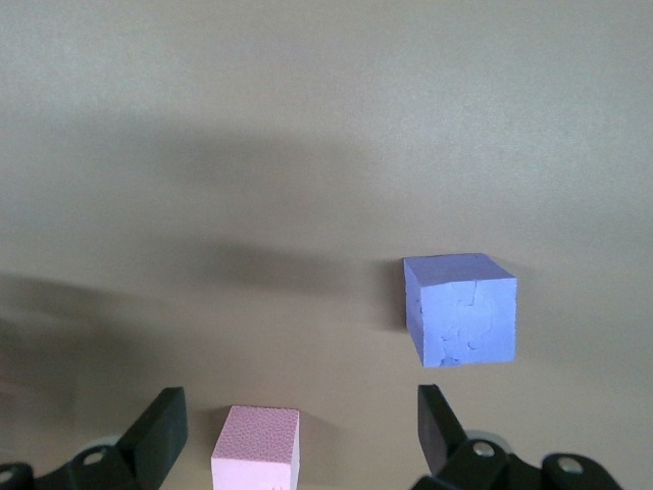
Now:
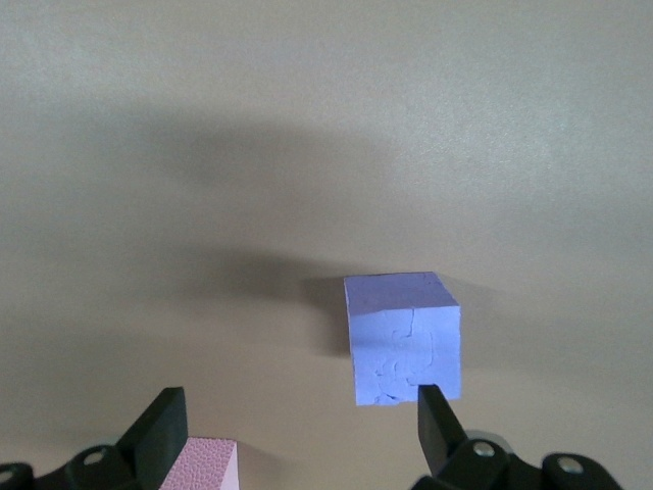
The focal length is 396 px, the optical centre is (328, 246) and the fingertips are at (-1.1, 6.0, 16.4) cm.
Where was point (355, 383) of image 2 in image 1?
[423, 347]
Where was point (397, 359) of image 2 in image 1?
[460, 326]
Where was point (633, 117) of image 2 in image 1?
out of view
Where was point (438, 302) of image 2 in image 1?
[496, 275]
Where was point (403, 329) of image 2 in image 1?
[467, 299]
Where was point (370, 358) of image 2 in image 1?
[437, 325]
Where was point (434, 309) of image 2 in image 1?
[494, 281]
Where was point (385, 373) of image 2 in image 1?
[449, 338]
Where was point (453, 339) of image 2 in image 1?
[510, 308]
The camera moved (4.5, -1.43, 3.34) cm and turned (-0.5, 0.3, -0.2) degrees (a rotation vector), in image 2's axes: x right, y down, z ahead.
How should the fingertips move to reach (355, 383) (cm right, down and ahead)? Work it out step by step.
Same point in image 1: (423, 347)
Lens distortion: small
With the camera's turn undone = (423, 347) rotated by (0.5, -0.3, 0.2) degrees = (420, 344)
Disparity in x = 420 - 355 = 65 px
Pixels from centre = 420 - 328 = 92 px
Depth = (focal length * move right - pixels from centre * move ahead) / disparity = (396 * 4.5 - 92 * 3.34) / 65 = (1782 - 307.28) / 65 = 1474.72 / 65 = 22.7 cm
Right of the camera = (x - centre x) * depth / focal length = (355 - 328) * 22.7 / 396 = 1.5 cm
Down from the camera = (y - centre y) * depth / focal length = (383 - 246) * 22.7 / 396 = 7.9 cm
From the fingertips = (right, down, depth) - fingertips = (1.5, 7.9, 22.7) - (-1.1, 6.0, 16.4) = (2.6, 1.9, 6.3) cm
Would the fingertips close on that exact spot? no
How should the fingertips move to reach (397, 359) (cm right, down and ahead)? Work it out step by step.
Same point in image 1: (460, 326)
Lens distortion: small
With the camera's turn undone = (460, 326) rotated by (0.5, -0.3, 0.2) degrees = (457, 323)
Disparity in x = 457 - 397 = 60 px
Pixels from centre = 457 - 328 = 129 px
Depth = (focal length * move right - pixels from centre * move ahead) / disparity = (396 * 4.5 - 129 * 3.34) / 60 = (1782 - 430.86) / 60 = 1351.14 / 60 = 22.5 cm
Right of the camera = (x - centre x) * depth / focal length = (397 - 328) * 22.5 / 396 = 3.9 cm
Down from the camera = (y - centre y) * depth / focal length = (359 - 246) * 22.5 / 396 = 6.4 cm
From the fingertips = (right, down, depth) - fingertips = (3.9, 6.4, 22.5) - (-1.1, 6.0, 16.4) = (5.0, 0.4, 6.1) cm
Would the fingertips close on that exact spot? no
